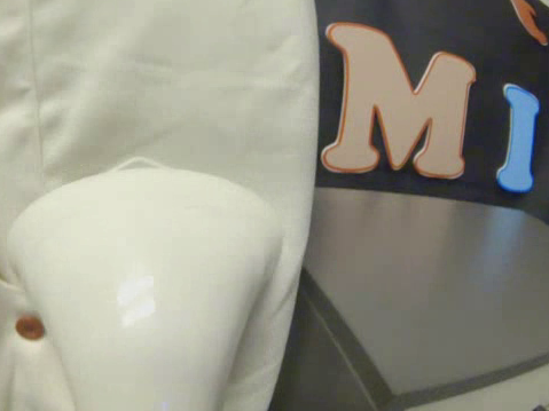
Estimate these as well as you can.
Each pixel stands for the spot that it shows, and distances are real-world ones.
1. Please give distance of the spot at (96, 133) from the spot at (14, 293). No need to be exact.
0.09 metres
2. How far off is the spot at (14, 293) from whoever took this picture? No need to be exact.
0.13 metres
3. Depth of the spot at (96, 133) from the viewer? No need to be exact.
0.13 metres
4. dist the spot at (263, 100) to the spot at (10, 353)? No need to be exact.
0.18 metres
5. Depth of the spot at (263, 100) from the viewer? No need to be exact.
0.15 metres
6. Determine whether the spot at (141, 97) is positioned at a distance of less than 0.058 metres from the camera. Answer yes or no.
No
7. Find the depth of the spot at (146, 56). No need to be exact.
0.13 metres
